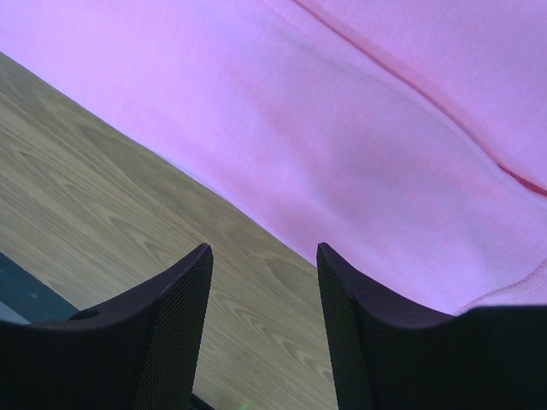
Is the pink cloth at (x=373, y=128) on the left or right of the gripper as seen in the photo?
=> right
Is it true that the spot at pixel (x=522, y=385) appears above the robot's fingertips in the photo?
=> no
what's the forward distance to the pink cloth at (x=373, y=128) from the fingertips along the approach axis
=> 4.8 centimetres
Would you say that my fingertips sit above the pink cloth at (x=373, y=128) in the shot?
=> no
